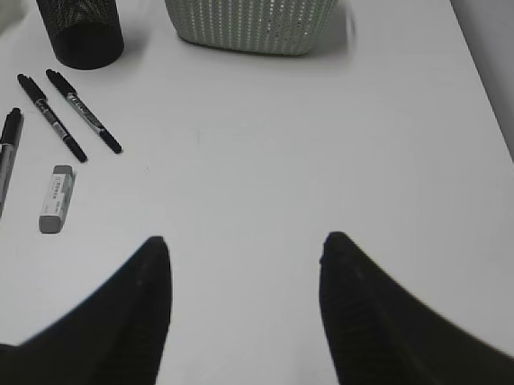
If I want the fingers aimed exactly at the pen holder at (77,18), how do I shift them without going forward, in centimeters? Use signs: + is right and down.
[-16.0, -3.5]
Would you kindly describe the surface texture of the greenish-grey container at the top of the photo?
A woven, basket-like texture
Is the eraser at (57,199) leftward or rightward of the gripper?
left
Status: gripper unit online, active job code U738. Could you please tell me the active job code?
The active job code is U738.
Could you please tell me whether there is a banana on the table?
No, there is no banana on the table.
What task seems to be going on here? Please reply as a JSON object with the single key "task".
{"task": "tidying up stationery on a table"}
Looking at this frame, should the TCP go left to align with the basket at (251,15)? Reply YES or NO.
NO
